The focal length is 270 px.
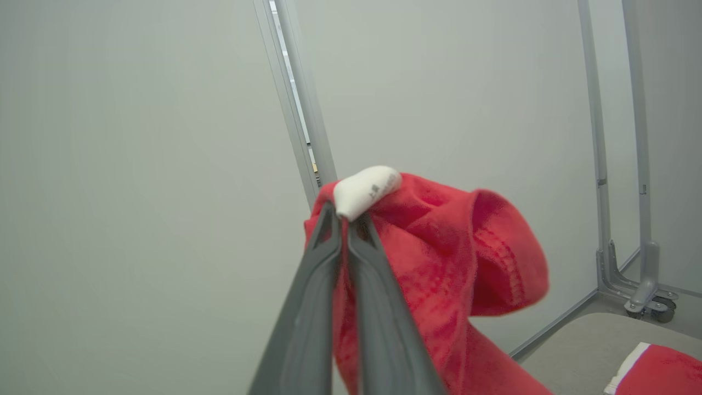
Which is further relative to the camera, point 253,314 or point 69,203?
point 253,314

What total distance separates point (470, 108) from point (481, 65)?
0.351 feet

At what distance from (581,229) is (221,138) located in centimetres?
100.5

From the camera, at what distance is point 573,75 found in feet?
2.464

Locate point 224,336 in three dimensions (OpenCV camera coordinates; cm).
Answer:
(-22.8, 26.6, 47.9)

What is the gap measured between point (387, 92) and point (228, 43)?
0.984 ft

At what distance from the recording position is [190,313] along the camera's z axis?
0.455 m

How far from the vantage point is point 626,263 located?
2.934ft

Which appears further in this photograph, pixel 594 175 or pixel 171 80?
pixel 594 175

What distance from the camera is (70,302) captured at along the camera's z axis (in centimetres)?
38.7

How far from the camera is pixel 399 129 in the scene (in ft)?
1.840

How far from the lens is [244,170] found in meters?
0.468

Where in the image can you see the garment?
[439,247]

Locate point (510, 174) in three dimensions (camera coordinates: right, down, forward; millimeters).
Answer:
(417, -41, 691)

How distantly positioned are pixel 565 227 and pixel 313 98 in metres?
0.807

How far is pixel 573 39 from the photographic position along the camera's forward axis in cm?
73.8

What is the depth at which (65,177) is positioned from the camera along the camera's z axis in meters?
0.376

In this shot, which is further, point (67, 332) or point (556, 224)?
point (556, 224)
